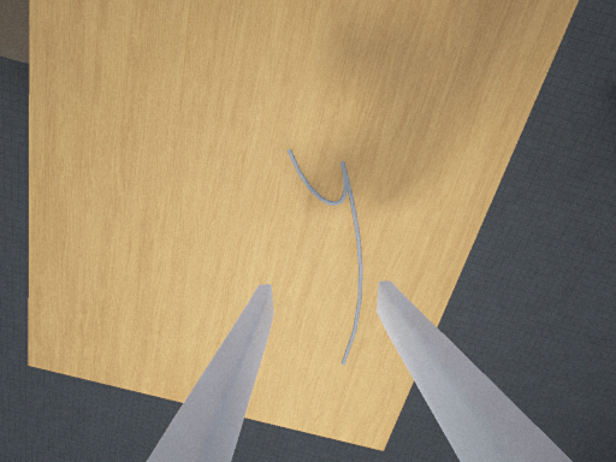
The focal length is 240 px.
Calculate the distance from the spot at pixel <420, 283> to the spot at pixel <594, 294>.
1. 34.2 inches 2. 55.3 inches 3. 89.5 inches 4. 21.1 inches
2
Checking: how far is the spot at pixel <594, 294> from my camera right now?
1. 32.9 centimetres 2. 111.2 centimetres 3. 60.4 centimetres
2
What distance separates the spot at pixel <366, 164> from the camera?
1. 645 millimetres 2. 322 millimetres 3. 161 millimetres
2
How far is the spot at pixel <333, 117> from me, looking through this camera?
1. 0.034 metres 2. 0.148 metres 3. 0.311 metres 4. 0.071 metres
3
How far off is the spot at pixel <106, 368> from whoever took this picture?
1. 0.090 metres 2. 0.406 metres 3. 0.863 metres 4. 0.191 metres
2
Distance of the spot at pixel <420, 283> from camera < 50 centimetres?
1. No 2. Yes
2
